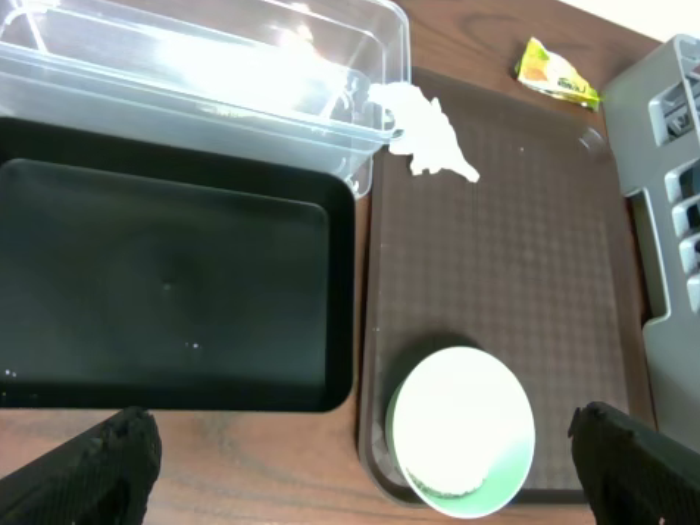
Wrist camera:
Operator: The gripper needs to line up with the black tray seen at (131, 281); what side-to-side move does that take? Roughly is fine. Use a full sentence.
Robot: Centering the tool tip on the black tray seen at (131, 281) calls for a sideways translation of 7 inches to the left.
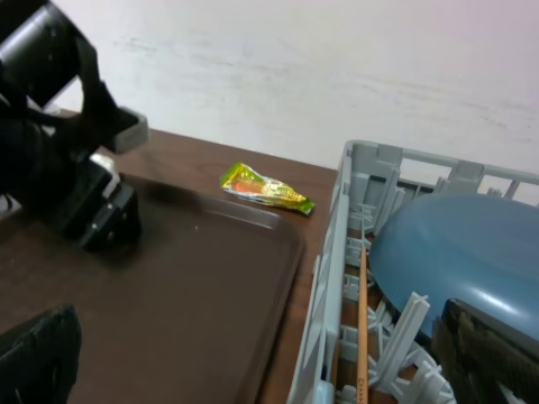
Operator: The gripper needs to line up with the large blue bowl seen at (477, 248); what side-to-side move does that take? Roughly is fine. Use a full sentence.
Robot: Centering the tool tip on the large blue bowl seen at (477, 248) calls for a sideways translation of 6 inches to the right.
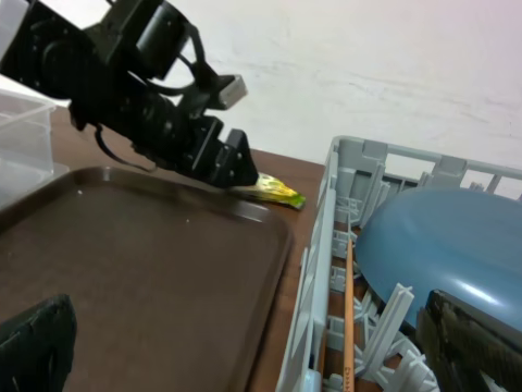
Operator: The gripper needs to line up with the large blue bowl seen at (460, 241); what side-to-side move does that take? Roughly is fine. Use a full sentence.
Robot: Centering the tool tip on the large blue bowl seen at (460, 241) calls for a sideways translation of 6 inches to the right.
